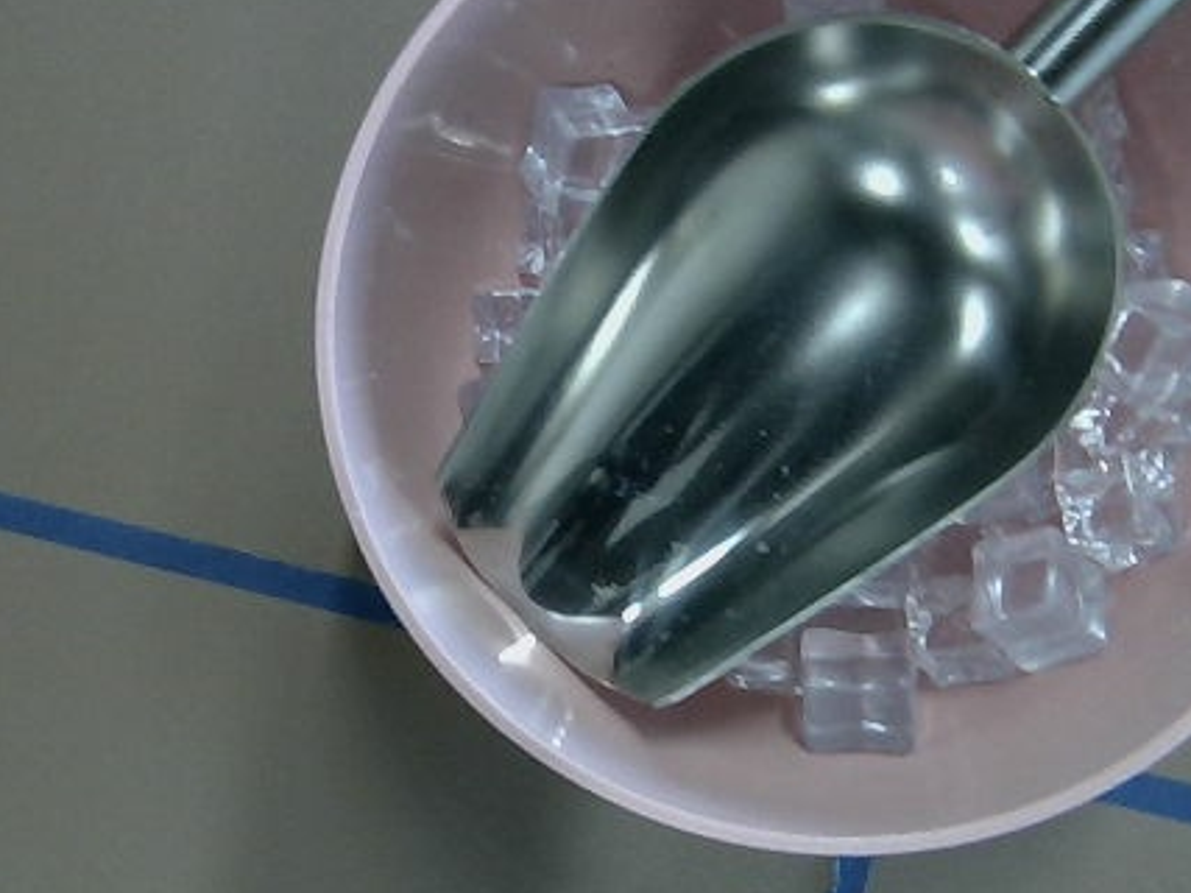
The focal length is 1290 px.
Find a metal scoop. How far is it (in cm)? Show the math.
Location: (829, 308)
Endpoints: (695, 80), (1095, 360)
Size in the image = sqrt((1095 - 695)^2 + (360 - 80)^2) = 488 px
Real size ≈ 9.4 cm
Distance = focal length * real size / size in the image = 1290 * 9.4 / 488 = 24.8 cm
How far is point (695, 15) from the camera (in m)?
0.298
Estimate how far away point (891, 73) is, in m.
0.245
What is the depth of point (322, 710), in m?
0.348
